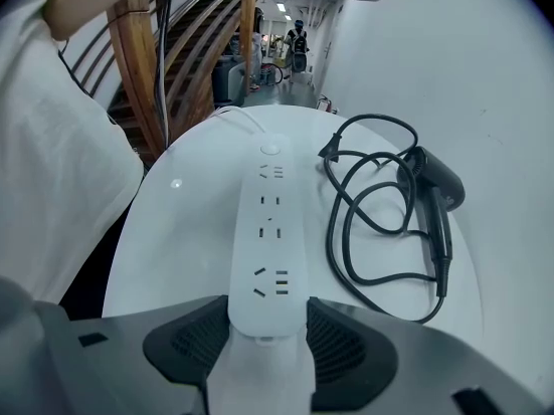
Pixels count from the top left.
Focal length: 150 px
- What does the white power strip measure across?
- 4.7 cm
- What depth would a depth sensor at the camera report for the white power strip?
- 10.7 cm
